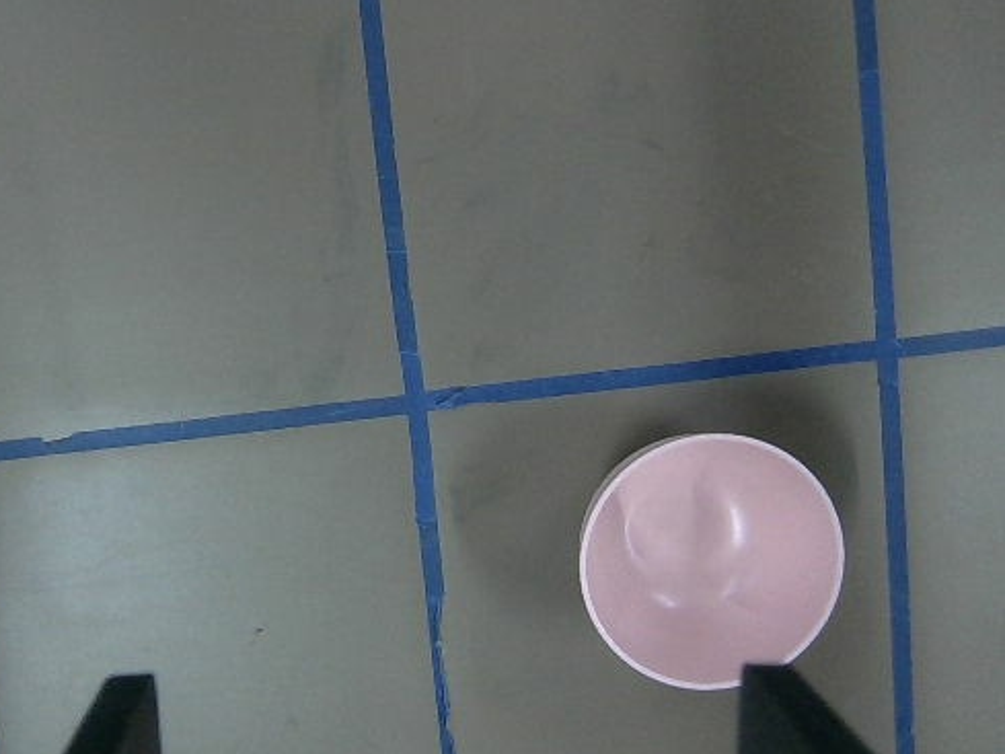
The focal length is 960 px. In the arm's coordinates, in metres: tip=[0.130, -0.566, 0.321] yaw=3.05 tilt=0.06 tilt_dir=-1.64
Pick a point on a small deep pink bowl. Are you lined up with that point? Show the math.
Small deep pink bowl: at (712, 535)
Where the gripper would land: (403, 435)
Gap right in the image ≈ 0.153 m
Gap up in the image ≈ -0.053 m
Image right, in the arm's axes = (cos(yaw), sin(yaw)) = (cos(3.05), sin(3.05)) = (-0.996, 0.091)
Image up, in the arm's axes = (-sin(yaw), cos(yaw)) = (-0.091, -0.996)
Move = gap right × image right + gap up × image up = 0.153 × (-0.996, 0.091) + (-0.053) × (-0.091, -0.996) = (-0.148, 0.067) m
Goal = tip + move = (0.130, -0.566) + (-0.148, 0.067) = (-0.018, -0.499) m
Distance to move = √((-0.148)² + 0.067²) = 0.162 m
Lined up (within 0.02 m)? 0.162 ≥ 0.02, so no
